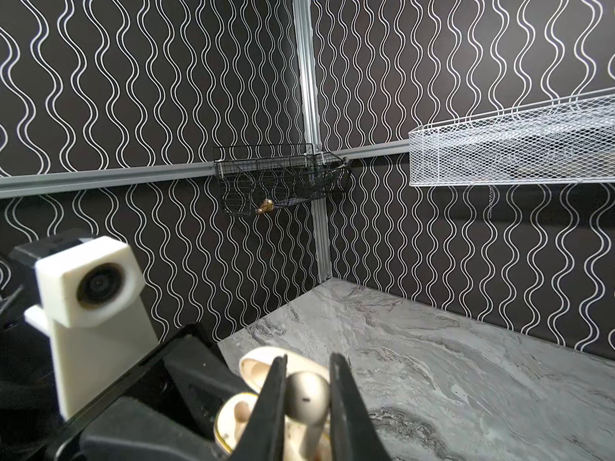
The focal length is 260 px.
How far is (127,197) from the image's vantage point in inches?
20.79

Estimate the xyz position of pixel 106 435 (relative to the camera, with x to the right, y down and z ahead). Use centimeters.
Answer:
(-8.6, 8.2, 11.2)

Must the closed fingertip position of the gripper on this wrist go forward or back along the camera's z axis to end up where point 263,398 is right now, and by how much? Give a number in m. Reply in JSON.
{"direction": "back", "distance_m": 0.025}

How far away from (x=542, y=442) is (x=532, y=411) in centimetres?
4.8

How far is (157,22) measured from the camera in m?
0.529

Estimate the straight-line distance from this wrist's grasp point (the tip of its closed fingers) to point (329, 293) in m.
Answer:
0.720

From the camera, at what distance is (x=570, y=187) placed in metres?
0.477

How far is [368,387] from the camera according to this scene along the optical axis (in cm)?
45.6

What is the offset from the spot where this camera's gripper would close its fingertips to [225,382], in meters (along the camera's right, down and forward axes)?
(-0.040, 0.023, 0.035)

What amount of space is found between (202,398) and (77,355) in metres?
0.064

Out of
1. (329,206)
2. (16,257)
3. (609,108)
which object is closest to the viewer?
(16,257)

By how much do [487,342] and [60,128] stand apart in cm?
88.9

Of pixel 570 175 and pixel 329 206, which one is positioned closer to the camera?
pixel 570 175

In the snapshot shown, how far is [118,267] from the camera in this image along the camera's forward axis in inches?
4.96

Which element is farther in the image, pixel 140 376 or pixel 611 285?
pixel 611 285

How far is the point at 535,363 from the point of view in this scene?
18.37 inches

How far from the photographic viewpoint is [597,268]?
47.3 centimetres

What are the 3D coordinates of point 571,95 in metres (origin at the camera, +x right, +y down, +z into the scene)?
(0.436, -0.209, 0.420)

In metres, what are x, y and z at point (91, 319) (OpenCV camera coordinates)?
(-0.099, 0.038, 0.118)

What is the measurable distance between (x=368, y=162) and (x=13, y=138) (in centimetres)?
75.2

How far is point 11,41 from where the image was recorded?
0.395 meters

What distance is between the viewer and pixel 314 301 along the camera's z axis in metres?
0.762

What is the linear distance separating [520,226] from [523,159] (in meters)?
0.193

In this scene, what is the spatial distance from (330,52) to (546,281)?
78.2 cm

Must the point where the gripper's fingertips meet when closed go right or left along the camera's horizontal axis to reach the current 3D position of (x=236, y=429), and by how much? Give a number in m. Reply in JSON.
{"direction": "left", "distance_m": 0.027}

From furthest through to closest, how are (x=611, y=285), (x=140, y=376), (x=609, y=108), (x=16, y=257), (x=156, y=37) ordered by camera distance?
(x=156, y=37) → (x=611, y=285) → (x=609, y=108) → (x=140, y=376) → (x=16, y=257)

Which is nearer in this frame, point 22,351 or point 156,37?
point 22,351
